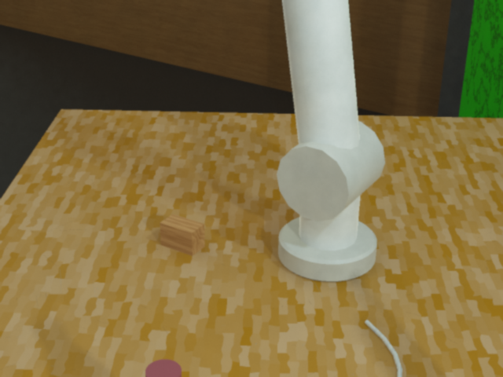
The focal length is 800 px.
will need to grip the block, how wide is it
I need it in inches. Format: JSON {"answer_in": 1.9}
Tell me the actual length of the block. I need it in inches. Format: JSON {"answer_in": 2.7}
